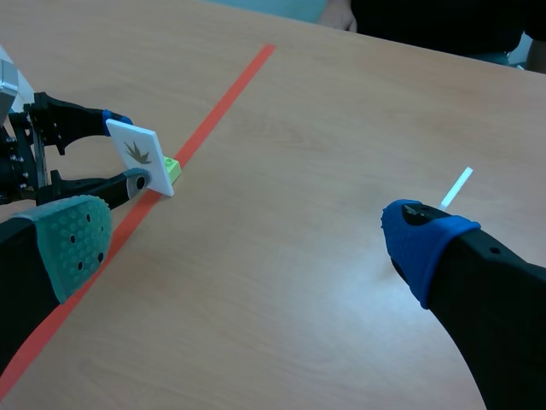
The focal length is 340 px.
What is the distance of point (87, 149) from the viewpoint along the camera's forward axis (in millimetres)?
434

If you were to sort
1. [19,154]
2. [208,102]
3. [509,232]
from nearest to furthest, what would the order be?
[19,154]
[509,232]
[208,102]

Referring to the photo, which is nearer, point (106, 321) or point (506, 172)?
point (106, 321)

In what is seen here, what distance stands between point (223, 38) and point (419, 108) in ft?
1.161

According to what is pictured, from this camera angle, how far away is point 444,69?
0.538 meters

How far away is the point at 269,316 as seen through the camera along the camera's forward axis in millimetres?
318

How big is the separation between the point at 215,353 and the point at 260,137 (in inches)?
10.68

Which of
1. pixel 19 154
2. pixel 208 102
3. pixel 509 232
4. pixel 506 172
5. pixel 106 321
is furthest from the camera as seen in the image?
pixel 208 102

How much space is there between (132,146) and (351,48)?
419 mm

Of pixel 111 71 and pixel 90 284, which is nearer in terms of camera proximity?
pixel 90 284

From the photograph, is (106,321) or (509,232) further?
(509,232)

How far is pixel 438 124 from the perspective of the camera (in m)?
0.468

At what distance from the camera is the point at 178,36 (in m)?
0.589

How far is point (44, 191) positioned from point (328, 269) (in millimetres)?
266

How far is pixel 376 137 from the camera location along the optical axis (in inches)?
17.83

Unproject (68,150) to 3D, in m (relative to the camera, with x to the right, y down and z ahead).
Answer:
(-0.275, -0.069, 0.433)

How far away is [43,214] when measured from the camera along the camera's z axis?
3.44 inches

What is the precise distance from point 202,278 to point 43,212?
0.857 feet

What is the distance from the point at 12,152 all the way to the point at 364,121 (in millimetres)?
402

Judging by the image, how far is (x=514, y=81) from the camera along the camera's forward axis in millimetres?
520

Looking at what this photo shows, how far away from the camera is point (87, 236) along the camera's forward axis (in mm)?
102

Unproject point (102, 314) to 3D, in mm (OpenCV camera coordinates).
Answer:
(-168, 107, 317)

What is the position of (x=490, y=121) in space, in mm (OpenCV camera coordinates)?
(302, -117, 471)
